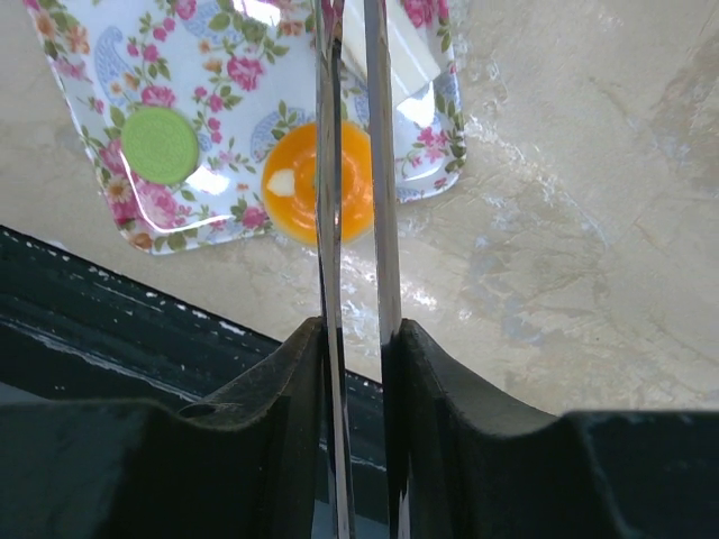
How far does the point at <697, 72> lie from the point of view of this shot (cm)? Reply in plain English.
=> About 25.3 centimeters from the camera.
How far does the point at <190, 267> lie from the point of view of this shot (cm)? Reply in plain English.
=> About 29.0 centimeters from the camera.
How far does the point at <367, 212> lie from the point of view of this shot (cm)? Reply in plain English.
=> About 23.3 centimeters from the camera.
How far does the point at <194, 170> lie from the point of view of this shot (cm)? Reply in plain English.
=> About 26.6 centimeters from the camera.
